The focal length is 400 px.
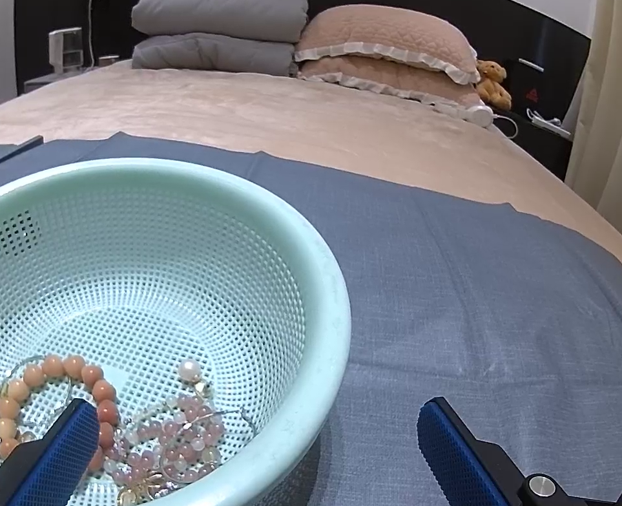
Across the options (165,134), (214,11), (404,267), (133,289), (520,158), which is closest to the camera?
(133,289)

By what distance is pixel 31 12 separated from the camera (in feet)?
4.781

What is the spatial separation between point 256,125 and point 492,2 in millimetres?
1524

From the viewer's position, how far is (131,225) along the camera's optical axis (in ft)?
0.701

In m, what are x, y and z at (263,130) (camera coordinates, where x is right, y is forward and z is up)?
(-0.069, 0.597, 0.191)

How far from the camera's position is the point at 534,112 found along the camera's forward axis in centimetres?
150.0

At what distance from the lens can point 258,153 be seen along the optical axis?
48.2 centimetres

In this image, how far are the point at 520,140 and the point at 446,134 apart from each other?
0.846 meters

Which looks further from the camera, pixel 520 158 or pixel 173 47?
pixel 173 47

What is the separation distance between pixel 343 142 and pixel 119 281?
463 mm

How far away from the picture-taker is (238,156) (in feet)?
1.521

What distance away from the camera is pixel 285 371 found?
0.163m

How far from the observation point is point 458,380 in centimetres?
22.5

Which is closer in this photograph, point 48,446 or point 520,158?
point 48,446

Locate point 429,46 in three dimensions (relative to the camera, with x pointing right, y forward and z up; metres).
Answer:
(0.430, 1.212, 0.720)

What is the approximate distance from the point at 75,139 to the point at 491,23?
1.739 meters

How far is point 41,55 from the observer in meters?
1.571

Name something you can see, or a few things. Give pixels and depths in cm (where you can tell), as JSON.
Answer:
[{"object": "orange bead bracelet", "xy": [61, 369]}, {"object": "mint green perforated basket", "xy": [307, 262], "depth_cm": 16.5}, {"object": "pink bead bracelet", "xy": [184, 437]}, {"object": "cloth", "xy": [513, 314], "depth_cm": 28.9}]
